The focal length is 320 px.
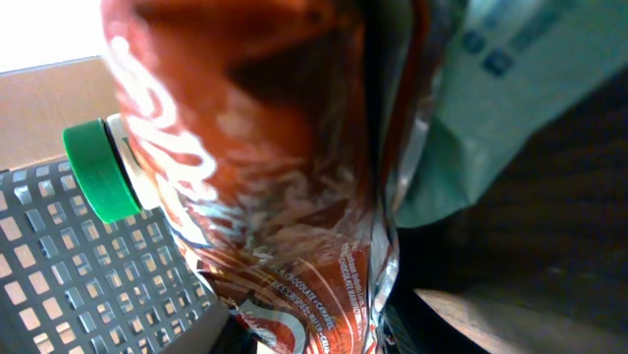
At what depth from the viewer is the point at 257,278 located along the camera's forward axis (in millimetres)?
67

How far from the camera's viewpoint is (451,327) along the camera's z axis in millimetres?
61

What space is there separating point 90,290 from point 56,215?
105 millimetres

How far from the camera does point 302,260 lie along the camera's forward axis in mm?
67

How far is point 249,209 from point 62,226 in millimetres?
454

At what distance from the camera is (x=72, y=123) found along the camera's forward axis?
76.7 centimetres

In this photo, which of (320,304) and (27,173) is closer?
(320,304)

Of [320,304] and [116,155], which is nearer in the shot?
[320,304]

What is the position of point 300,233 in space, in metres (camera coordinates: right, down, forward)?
(-0.002, 0.011, 0.063)

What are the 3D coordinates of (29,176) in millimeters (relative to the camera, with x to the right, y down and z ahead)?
(-348, 1, 390)

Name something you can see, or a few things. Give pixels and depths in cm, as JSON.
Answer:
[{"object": "red wrapper", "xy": [254, 177], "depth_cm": 5.5}]

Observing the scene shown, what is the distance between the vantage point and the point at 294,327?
0.248 ft

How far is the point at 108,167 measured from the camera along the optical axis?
184 mm

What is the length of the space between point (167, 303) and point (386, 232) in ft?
1.546

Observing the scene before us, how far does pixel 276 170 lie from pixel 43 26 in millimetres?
829

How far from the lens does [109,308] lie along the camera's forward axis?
42.0 centimetres

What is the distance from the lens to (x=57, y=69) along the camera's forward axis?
0.762 meters

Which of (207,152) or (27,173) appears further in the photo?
(27,173)
